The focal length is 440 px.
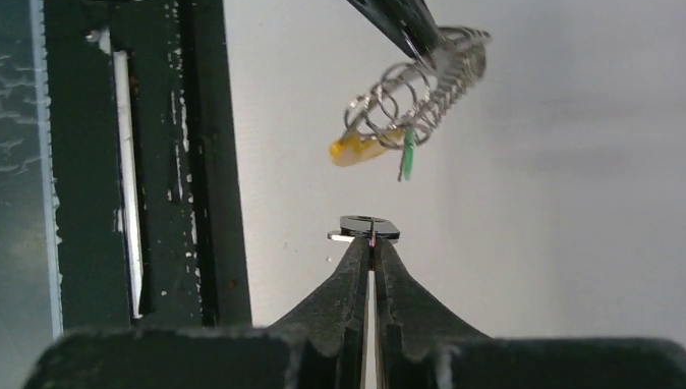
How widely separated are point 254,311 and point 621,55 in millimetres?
383

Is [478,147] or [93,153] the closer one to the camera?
[478,147]

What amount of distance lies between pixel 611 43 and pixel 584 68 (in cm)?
3.3

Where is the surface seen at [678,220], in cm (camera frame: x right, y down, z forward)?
(28.4, 2.2, 34.6)

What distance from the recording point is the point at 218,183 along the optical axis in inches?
15.42

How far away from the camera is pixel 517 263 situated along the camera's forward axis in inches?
14.03

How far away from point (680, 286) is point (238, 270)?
37.5 centimetres

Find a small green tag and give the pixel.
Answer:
(408, 161)

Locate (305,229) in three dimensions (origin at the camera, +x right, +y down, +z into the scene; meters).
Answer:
(-0.031, 0.030, 0.374)

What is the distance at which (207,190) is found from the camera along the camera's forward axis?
0.392 metres

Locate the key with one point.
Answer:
(368,225)

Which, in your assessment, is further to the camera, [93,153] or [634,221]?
[93,153]

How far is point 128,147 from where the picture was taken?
0.388 metres

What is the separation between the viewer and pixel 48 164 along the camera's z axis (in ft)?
1.287

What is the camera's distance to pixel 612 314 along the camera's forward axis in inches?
13.64

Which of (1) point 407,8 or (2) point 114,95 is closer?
(1) point 407,8

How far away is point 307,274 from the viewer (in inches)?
14.61

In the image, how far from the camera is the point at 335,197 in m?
0.373

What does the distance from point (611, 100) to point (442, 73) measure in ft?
0.891
